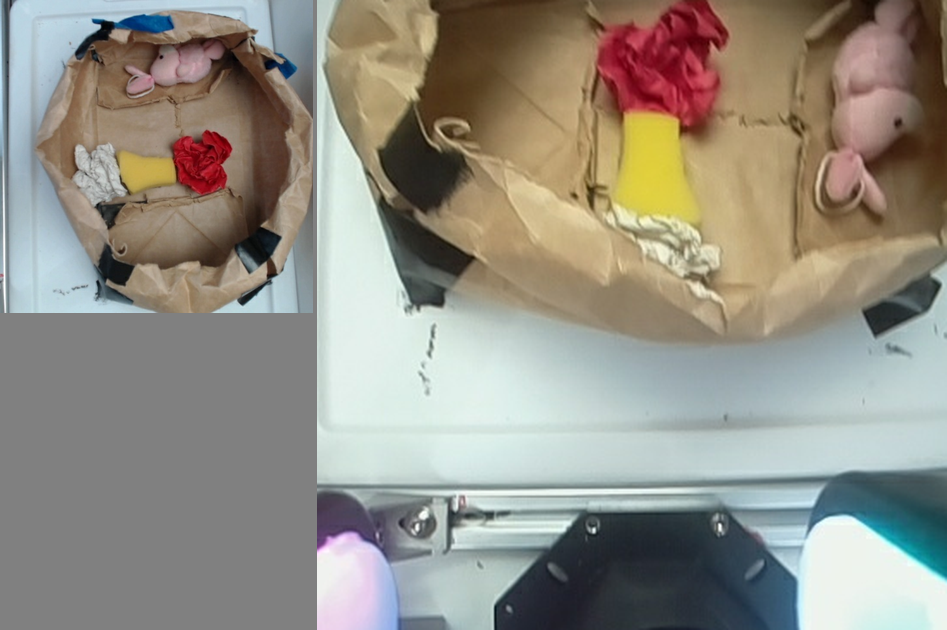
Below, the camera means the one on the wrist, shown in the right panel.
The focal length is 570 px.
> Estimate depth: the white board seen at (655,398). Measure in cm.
28.3 centimetres, roughly.
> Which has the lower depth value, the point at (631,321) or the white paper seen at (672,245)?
The point at (631,321) is closer.
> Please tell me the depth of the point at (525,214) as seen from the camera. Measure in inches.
Roughly 6.7 inches.
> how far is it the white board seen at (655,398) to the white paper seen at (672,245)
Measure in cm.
Just about 8.3 centimetres.
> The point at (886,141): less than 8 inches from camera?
no
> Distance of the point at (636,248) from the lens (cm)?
That's 16.7 centimetres.
